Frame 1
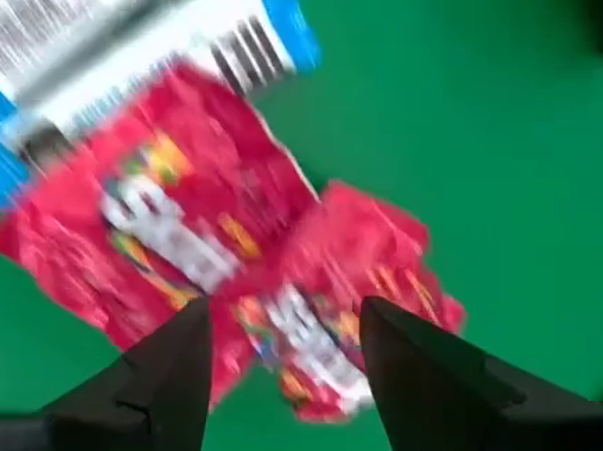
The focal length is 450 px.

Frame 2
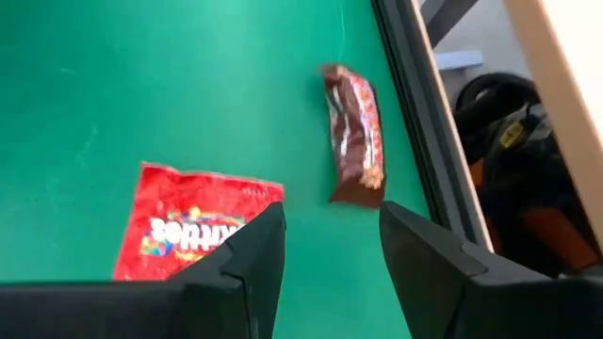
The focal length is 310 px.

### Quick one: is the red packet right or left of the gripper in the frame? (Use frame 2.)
Left

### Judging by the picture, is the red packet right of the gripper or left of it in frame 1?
Left

